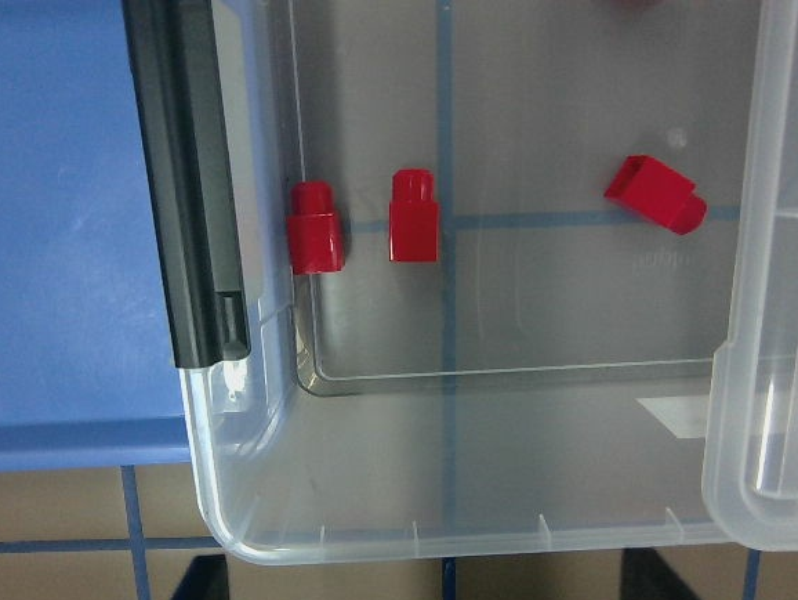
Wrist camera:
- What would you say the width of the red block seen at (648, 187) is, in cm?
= 3.2
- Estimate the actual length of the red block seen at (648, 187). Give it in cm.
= 6.0
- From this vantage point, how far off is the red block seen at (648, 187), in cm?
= 39.5
